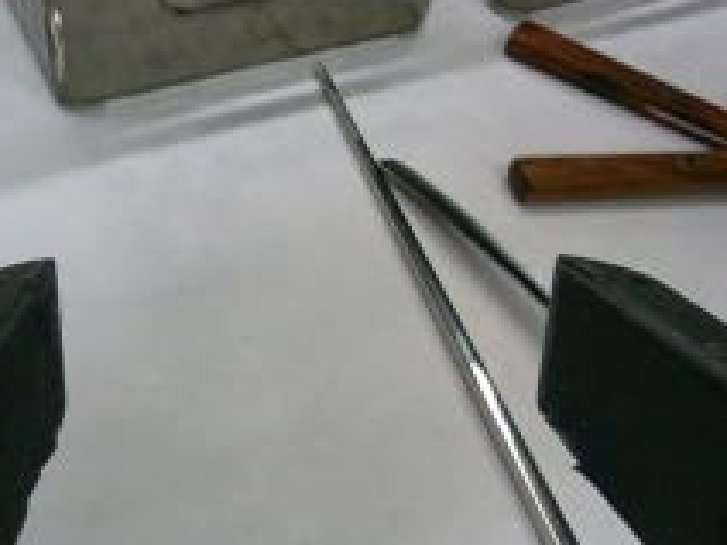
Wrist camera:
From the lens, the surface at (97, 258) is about 20.5 cm away.
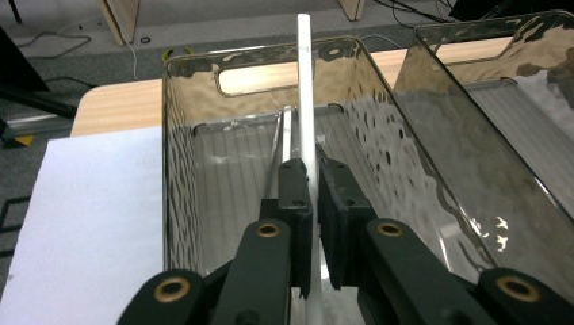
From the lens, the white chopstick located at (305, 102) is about 12.4 cm away.
